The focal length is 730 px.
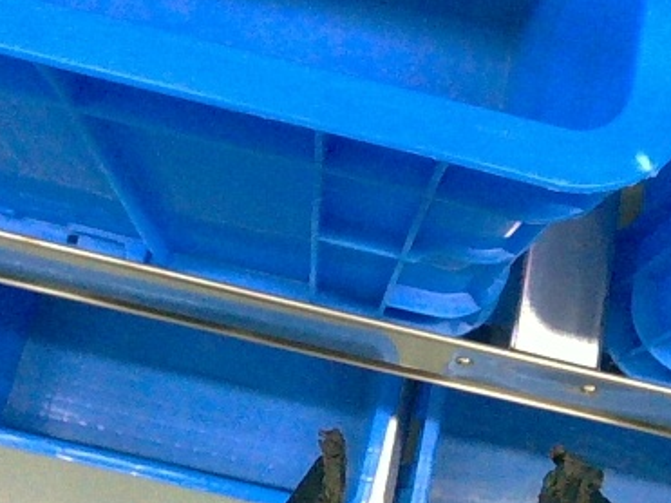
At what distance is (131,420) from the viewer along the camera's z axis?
0.787 metres

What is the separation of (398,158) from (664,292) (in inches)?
6.07

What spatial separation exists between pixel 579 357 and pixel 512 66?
14.8 cm

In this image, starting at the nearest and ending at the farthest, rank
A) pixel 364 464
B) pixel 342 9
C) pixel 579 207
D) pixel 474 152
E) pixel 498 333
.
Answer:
1. pixel 474 152
2. pixel 579 207
3. pixel 498 333
4. pixel 342 9
5. pixel 364 464

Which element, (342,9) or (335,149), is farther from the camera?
(342,9)

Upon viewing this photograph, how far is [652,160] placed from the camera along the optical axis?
15.9 centimetres

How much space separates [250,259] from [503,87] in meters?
0.159

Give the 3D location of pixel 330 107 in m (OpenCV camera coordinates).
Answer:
(-0.001, -0.030, 0.158)

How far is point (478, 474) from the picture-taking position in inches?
31.30

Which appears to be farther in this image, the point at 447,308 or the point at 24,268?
the point at 24,268

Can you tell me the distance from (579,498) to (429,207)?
0.403ft

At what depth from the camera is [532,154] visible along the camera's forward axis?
0.520 feet

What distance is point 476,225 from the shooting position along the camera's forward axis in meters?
0.206

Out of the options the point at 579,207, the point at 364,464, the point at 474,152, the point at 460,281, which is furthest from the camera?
the point at 364,464

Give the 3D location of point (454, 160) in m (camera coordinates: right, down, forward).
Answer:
(0.026, -0.020, 0.158)

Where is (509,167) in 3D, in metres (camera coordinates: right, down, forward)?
(0.038, -0.018, 0.157)

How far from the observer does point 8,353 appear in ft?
2.561

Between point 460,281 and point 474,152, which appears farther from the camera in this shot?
point 460,281

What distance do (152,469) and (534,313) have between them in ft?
1.634

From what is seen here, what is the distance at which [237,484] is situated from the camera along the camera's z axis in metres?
0.681

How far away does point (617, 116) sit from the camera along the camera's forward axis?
16.3cm

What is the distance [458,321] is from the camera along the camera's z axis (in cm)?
29.9

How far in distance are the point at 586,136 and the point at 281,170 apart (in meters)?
0.078
